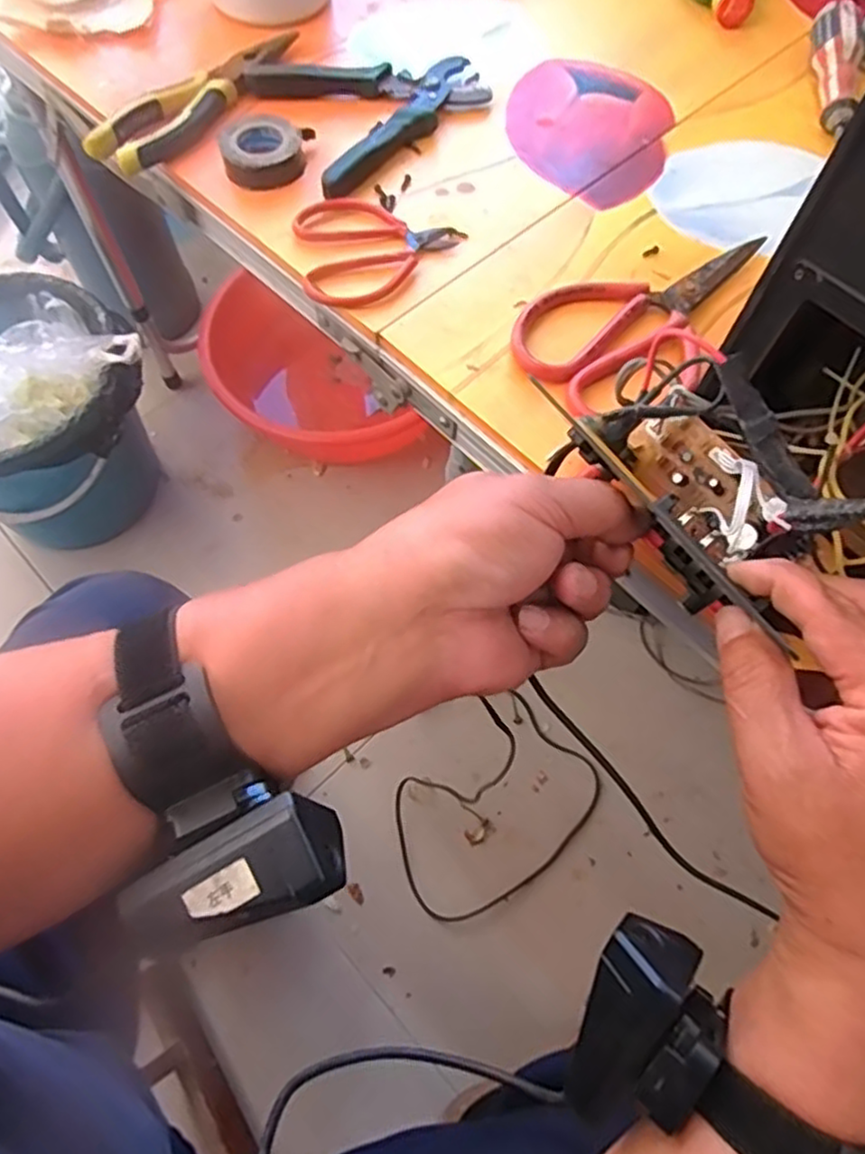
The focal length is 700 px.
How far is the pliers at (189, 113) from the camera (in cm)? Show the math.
Opposite edges: (94, 160), (298, 34)
Actual size parallel to the image plane ≈ 17.2 cm
Apparent size = √((298 - 94)² + (160 - 34)²) = 240 px
Distance = focal length × actual size / apparent size = 700 × 17.2 / 240 = 50.2 cm
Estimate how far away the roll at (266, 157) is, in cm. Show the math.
Opposite edges: (219, 137), (314, 137)
Actual size parallel to the image plane ≈ 6.5 cm
Apparent size = 314 - 219 = 95 px
Distance = focal length × actual size / apparent size = 700 × 6.5 / 95 = 47.9 cm
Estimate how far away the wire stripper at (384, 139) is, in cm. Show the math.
Opposite edges: (244, 86), (489, 88)
Actual size parallel to the image plane ≈ 17.5 cm
Apparent size = √((489 - 244)² + (88 - 86)²) = 245 px
Distance = focal length × actual size / apparent size = 700 × 17.5 / 245 = 50.0 cm
